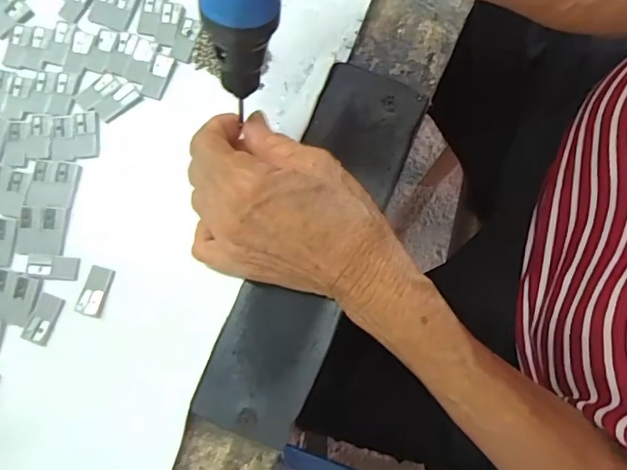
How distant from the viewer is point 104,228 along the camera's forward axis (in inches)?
11.23

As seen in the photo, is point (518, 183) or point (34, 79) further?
point (518, 183)

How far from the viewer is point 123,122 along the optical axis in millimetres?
299

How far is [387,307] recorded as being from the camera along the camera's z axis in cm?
22.7

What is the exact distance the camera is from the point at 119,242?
0.931 feet

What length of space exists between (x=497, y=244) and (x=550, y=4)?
22.9cm

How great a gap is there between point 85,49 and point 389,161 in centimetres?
20.2

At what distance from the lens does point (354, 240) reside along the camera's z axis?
0.220 m

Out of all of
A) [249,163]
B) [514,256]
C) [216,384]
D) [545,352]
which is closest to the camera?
[249,163]

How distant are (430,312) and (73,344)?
7.71 inches

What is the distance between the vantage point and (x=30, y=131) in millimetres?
298

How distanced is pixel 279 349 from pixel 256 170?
97 millimetres

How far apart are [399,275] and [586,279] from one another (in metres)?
0.121

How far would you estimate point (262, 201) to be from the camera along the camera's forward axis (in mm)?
214

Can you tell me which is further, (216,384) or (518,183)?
(518,183)

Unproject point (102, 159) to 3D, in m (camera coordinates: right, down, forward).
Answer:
(-0.127, -0.045, 0.294)

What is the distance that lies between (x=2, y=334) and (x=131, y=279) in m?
0.077

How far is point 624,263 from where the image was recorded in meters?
0.250

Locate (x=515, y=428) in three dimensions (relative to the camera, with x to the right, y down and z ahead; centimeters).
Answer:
(9.3, 8.9, 22.5)

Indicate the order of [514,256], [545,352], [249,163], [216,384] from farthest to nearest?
[514,256] > [545,352] > [216,384] > [249,163]

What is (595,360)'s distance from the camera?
251 mm

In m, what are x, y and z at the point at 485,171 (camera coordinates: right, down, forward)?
(0.159, -0.059, 0.453)

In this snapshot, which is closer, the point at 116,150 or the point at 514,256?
the point at 116,150
